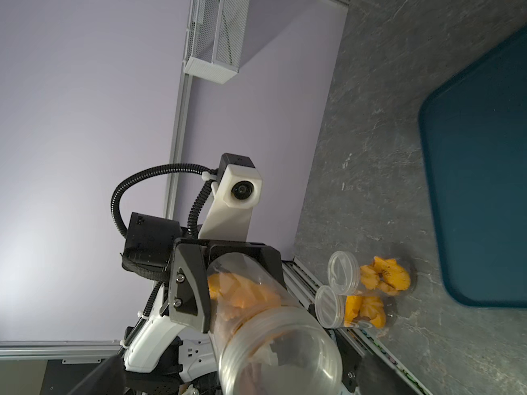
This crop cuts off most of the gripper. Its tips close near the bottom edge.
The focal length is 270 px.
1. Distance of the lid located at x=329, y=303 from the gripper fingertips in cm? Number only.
38.6
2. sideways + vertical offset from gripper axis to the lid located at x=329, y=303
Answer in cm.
14.1 right and 22.6 down
